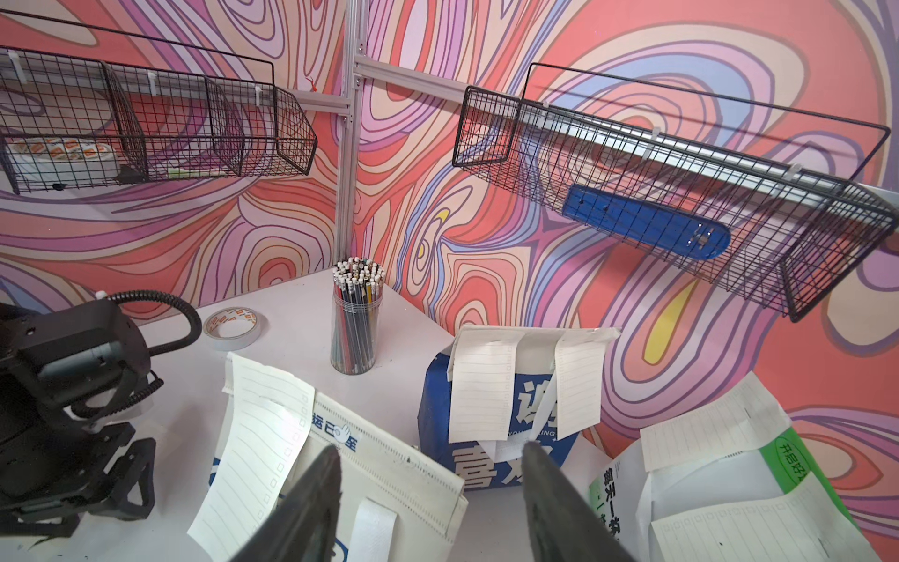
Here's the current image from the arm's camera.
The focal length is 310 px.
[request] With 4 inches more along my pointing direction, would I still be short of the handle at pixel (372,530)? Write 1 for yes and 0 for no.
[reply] 0
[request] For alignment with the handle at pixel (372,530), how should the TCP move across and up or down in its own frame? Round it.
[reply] 0.04 meters to the left / 0.14 meters down.
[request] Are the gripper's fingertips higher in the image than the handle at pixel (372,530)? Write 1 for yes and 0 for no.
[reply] 1.
